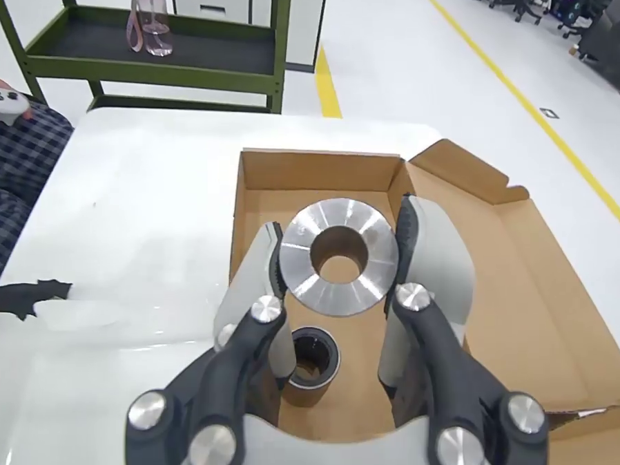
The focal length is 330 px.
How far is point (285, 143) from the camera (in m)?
0.531
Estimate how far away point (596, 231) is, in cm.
149.2
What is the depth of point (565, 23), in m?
3.812
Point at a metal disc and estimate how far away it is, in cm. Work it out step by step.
Position in the image: (339, 226)
Opposite edges: (282, 276), (394, 238)
Size in pixels = √((394 - 282)² + (276 - 238)²) = 118 px
Actual size ≈ 4.0 cm
Depth = focal length · actual size / size in pixels = 330 · 4.0 / 118 = 11.2 cm
